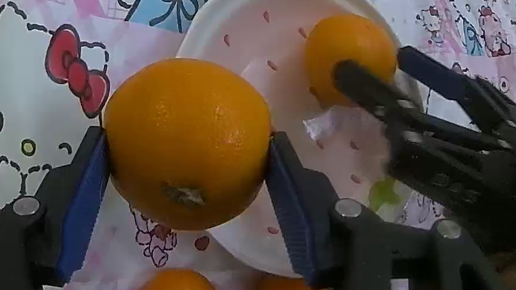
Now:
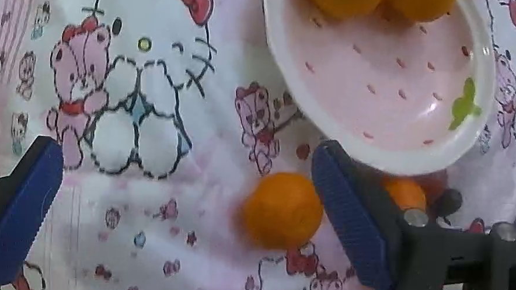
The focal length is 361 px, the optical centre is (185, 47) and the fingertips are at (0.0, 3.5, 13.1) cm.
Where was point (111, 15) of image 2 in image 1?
out of view
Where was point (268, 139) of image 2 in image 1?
[164, 233]
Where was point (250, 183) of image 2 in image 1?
[145, 274]
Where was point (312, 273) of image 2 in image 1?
out of view
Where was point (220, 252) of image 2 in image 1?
out of view
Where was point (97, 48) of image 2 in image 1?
out of view
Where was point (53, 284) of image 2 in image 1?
out of view
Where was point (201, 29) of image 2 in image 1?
[93, 120]
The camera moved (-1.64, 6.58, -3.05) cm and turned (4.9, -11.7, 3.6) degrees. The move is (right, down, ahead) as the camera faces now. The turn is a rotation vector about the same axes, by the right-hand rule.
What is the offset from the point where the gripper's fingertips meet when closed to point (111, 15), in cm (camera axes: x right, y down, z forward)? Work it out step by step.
Match in image 1: out of view, so can't triangulate
Estimated depth ≈ 20.1 cm
Right of the camera = (x − centre x) × depth ÷ focal length = (111 − 185) × 20.1 ÷ 361 = -4.1 cm
Down from the camera = (y − centre y) × depth ÷ focal length = (15 − 47) × 20.1 ÷ 361 = -1.8 cm
Offset = (right, down, depth) − fingertips = (-4.1, -1.8, 20.1) − (0.0, 3.5, 13.1) = (-4.1, -5.3, 7.0) cm
Is that point where the fingertips would close? no
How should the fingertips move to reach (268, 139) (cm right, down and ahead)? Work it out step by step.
Match in image 1: (164, 233)
Lens distortion: too large to triangulate
Estimated depth ≈ 20.1 cm
Right of the camera ≈ 4.8 cm
Down from the camera ≈ 5.3 cm
Offset = (right, down, depth) − fingertips = (4.8, 5.3, 20.1) − (0.0, 3.5, 13.1) = (4.8, 1.8, 7.0) cm
Is that point where the fingertips would close? no
